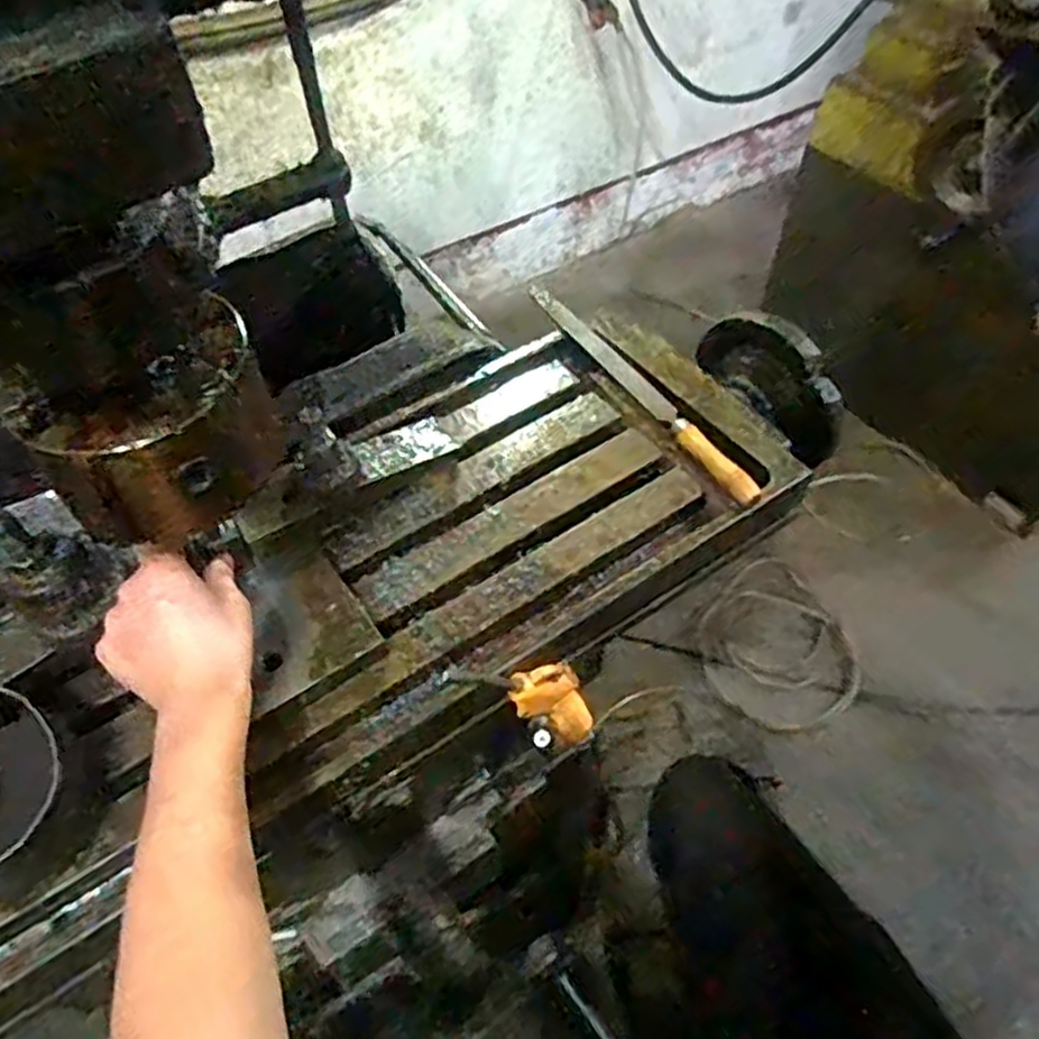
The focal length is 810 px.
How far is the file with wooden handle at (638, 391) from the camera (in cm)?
63.9
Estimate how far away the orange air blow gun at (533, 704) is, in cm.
54.9
